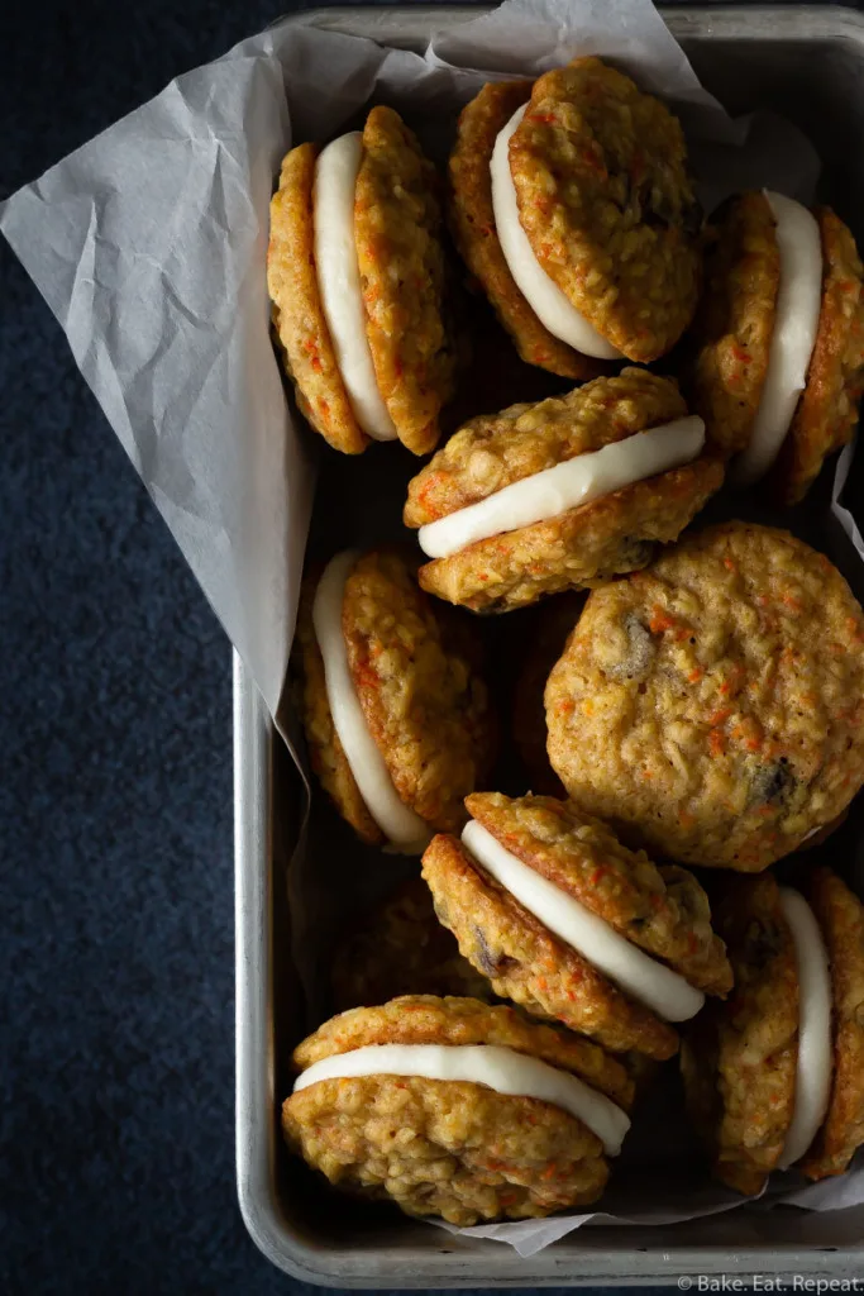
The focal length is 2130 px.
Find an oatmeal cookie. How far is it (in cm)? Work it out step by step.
Position in the image: (402, 279)
Opposite edges: (385, 108), (421, 452)
Size in the image = sqrt((421 - 385)**2 + (452 - 108)**2) = 346 px
Real size ~ 6.8 cm
Distance from the camera = focal length * real size / size in the image = 2130 * 6.8 / 346 = 41.9 cm
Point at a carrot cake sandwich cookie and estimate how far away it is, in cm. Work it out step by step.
Position in the image: (456, 1110)
Opposite edges: (292, 1091), (628, 1128)
Size in the image = sqrt((628 - 292)**2 + (1128 - 1091)**2) = 338 px
Real size ~ 6.5 cm
Distance from the camera = focal length * real size / size in the image = 2130 * 6.5 / 338 = 41.0 cm
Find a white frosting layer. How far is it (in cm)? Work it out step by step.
Position in the image: (481, 1073)
Opposite edges: (313, 1063), (629, 1118)
Size in the image = sqrt((629 - 313)**2 + (1118 - 1063)**2) = 321 px
Real size ~ 6.2 cm
Distance from the camera = focal length * real size / size in the image = 2130 * 6.2 / 321 = 41.1 cm
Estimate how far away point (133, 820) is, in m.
0.524
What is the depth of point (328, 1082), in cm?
41.7
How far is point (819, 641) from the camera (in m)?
0.425
